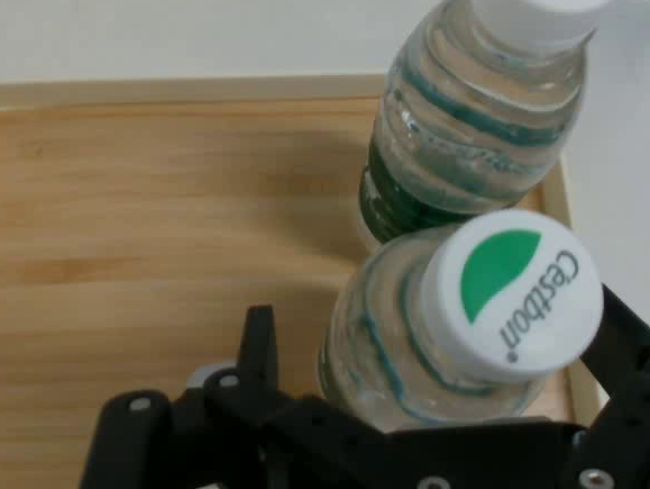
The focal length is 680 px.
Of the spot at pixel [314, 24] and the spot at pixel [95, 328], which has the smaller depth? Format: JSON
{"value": "spot at pixel [95, 328]"}

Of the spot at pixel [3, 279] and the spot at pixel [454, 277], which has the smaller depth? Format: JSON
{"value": "spot at pixel [454, 277]"}

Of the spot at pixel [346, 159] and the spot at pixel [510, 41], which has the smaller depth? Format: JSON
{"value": "spot at pixel [510, 41]"}

